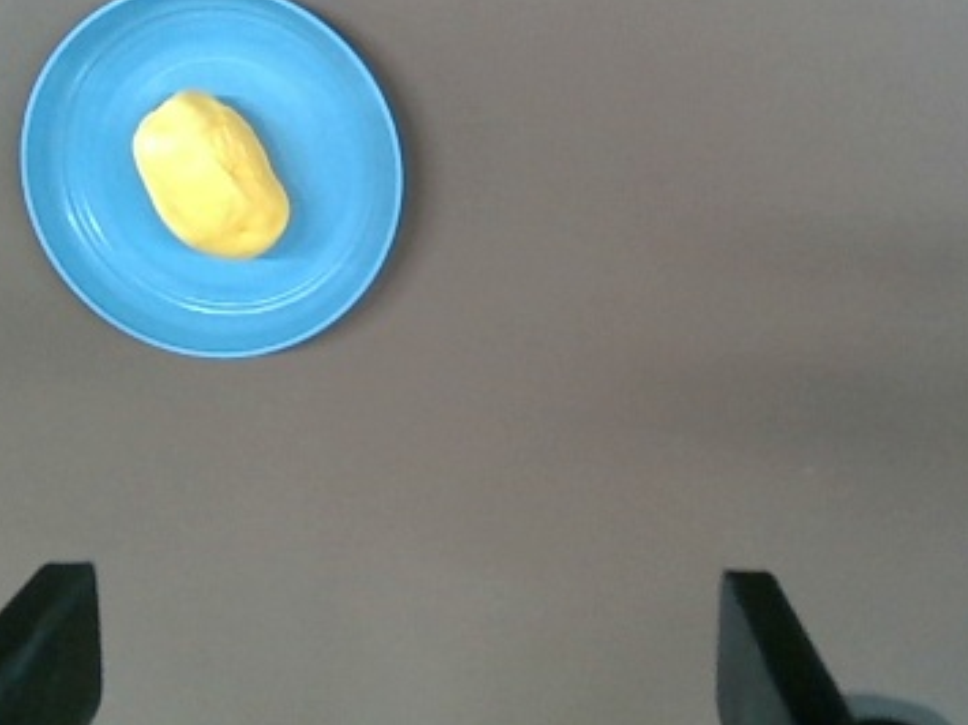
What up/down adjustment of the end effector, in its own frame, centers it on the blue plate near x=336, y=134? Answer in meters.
Move 0.053 meters up.
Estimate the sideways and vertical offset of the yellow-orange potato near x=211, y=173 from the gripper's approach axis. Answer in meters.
It's 0.121 meters left and 0.036 meters up.
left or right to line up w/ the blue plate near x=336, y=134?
Left, no doubt.
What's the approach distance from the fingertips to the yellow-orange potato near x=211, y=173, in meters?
0.359 meters in the pointing direction.
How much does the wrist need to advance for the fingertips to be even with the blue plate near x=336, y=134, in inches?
Around 15.7 inches forward.
